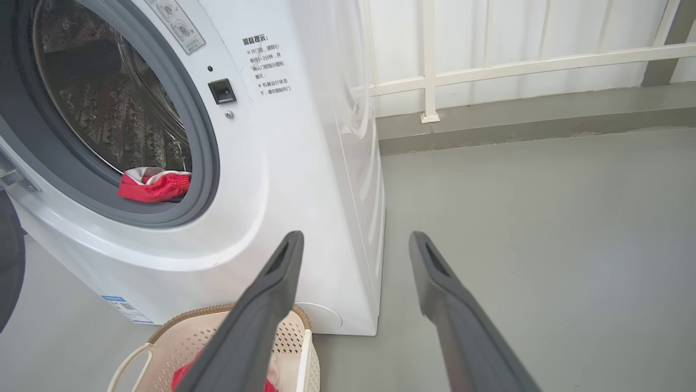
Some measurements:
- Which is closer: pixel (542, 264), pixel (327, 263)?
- Pixel (327, 263).
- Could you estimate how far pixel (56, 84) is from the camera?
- About 0.404 m.
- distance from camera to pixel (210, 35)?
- About 0.234 m.
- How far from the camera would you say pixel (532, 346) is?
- About 0.453 m.
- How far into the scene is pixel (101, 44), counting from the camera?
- About 0.534 m.
